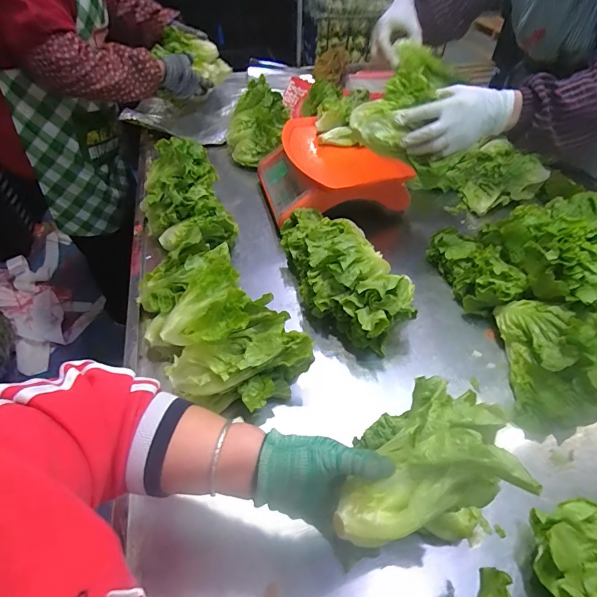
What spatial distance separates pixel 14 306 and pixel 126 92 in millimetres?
1258

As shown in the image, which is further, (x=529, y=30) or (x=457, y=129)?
(x=529, y=30)

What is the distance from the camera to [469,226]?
87.0 cm

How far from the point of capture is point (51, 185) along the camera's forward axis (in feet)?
3.556

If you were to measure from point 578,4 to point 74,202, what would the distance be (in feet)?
4.264

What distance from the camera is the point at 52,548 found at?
0.200 m

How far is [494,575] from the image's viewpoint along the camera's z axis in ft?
1.162

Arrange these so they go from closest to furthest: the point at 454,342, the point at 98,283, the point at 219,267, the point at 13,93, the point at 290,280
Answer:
the point at 219,267 → the point at 454,342 → the point at 290,280 → the point at 13,93 → the point at 98,283

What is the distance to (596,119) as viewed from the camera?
614 mm

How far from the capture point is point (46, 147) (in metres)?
1.010

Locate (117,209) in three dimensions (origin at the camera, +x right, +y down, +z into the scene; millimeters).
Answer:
(-584, -287, 1238)

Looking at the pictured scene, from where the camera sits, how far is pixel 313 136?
2.820 ft

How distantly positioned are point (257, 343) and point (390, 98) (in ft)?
1.448

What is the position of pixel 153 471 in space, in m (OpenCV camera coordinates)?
(-0.127, 0.152, 0.335)

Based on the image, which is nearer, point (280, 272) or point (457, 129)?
point (457, 129)

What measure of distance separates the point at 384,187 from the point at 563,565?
0.636 m

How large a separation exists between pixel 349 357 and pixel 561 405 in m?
0.303

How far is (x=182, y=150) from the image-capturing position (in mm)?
760

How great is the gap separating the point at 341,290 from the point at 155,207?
0.414 metres

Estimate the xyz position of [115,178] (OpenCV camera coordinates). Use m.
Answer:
(-0.612, -0.400, 1.280)

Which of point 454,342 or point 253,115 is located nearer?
point 454,342

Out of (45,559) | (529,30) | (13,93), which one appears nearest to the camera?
(45,559)

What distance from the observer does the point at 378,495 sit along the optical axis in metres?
0.308
